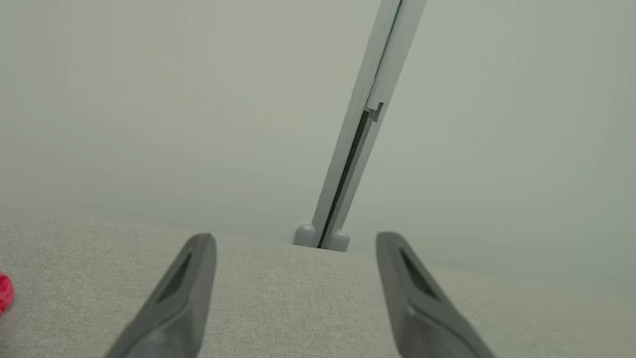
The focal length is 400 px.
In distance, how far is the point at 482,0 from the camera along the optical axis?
2.313 feet

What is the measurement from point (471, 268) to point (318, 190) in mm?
423

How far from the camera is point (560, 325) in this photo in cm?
45.2

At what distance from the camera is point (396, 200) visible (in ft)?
2.72

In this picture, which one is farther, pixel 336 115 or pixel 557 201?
pixel 557 201

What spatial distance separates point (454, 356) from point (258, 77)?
2.188 ft

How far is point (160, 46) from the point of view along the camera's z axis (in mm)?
648

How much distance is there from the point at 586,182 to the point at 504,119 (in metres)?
0.27

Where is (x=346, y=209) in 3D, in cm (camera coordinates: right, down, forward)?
(5.7, 6.2, 82.0)

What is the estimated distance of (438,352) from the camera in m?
0.07

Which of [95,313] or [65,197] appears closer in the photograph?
[95,313]

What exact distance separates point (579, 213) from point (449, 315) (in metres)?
1.01

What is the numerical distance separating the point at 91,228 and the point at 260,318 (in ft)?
0.68

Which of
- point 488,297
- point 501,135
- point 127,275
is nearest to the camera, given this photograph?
point 127,275

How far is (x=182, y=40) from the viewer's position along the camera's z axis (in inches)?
25.61

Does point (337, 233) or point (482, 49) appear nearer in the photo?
point (482, 49)

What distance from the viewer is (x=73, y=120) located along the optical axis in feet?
2.18

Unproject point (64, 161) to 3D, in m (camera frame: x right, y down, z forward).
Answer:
(-0.438, -0.031, 0.687)

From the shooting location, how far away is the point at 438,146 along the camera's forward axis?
797 millimetres

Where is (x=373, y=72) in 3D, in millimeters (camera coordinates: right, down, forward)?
(96, -184, 725)

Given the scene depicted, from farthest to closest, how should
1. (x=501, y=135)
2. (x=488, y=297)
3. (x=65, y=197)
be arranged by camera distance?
(x=501, y=135), (x=65, y=197), (x=488, y=297)

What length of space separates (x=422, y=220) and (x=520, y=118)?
271 millimetres

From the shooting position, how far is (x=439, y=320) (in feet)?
0.24
